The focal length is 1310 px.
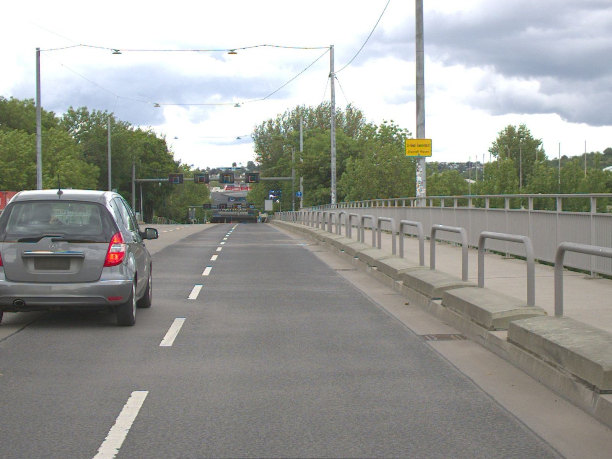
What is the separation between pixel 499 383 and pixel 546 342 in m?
0.57

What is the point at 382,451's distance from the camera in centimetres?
818

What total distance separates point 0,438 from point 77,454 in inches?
30.2

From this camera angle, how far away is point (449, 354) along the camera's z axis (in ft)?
43.0

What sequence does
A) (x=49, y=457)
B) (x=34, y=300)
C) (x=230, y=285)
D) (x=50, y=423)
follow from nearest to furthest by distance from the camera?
(x=49, y=457)
(x=50, y=423)
(x=34, y=300)
(x=230, y=285)

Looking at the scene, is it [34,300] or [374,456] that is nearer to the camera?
[374,456]

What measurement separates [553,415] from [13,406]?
3.96m

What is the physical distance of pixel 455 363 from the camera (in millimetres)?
12358

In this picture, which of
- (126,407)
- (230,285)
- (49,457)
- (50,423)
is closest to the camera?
(49,457)

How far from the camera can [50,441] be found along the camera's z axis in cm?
826

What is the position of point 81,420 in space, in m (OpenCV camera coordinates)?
(-1.58, 1.33, 9.21)

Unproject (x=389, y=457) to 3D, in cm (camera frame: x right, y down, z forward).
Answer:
(51, 137, 794)

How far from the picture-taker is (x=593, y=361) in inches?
387

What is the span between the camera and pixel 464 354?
13.1 metres

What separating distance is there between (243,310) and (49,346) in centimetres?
504

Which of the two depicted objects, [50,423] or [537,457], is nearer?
[537,457]

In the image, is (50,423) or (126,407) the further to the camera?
(126,407)

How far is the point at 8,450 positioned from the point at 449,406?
11.5 ft

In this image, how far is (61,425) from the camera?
887 centimetres

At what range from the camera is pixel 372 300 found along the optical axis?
20.3 metres

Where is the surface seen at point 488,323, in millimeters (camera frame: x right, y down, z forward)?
(1921, 982, 13826)

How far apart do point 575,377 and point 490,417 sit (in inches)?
38.1

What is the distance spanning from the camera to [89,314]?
546 inches
